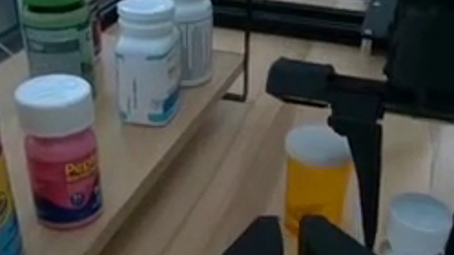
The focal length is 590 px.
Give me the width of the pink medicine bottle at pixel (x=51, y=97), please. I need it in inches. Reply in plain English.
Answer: The pink medicine bottle at pixel (x=51, y=97): about 1.4in.
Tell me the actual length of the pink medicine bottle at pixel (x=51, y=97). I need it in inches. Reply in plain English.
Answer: Maybe 3.3in.
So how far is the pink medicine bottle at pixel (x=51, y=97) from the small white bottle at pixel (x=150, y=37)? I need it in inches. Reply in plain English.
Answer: Approximately 4.7in.
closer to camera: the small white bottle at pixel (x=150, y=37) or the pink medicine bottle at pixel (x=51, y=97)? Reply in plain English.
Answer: The closer one is the pink medicine bottle.
